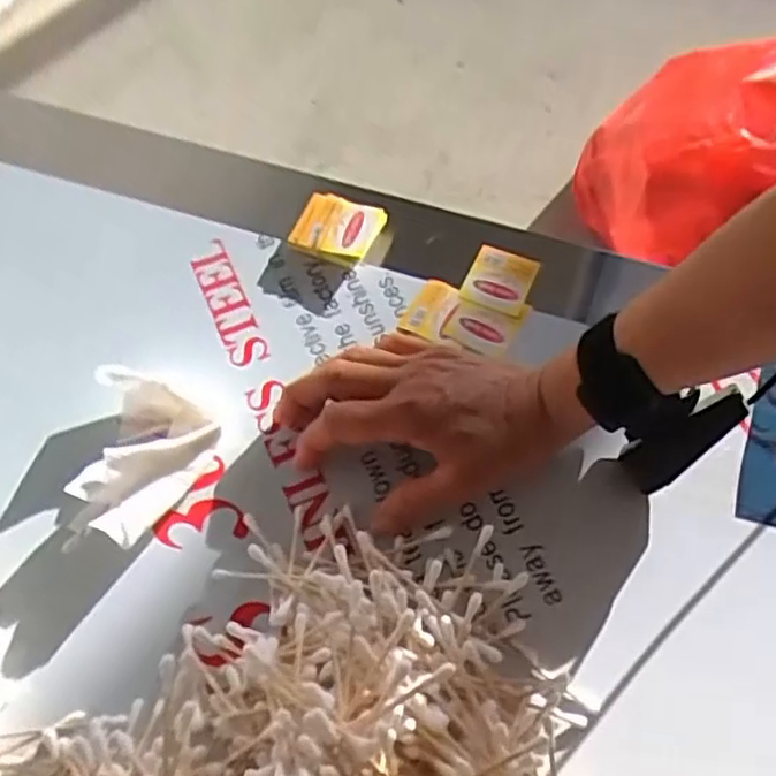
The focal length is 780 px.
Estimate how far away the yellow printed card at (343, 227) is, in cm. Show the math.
Edge pixels: (299, 216), (376, 238)
Physical span: about 5.2 cm
Span in pixels = sqrt((376 - 299)^2 + (238 - 216)^2) = 80 px
Depth = focal length * physical span / span in pixels = 780 * 5.2 / 80 = 50.7 cm
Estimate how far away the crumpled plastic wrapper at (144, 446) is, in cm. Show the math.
Edge pixels: (167, 382), (116, 543)
Physical span: about 9.0 cm
Span in pixels = sqrt((167 - 116)^2 + (543 - 382)^2) = 169 px
Depth = focal length * physical span / span in pixels = 780 * 9.0 / 169 = 41.5 cm
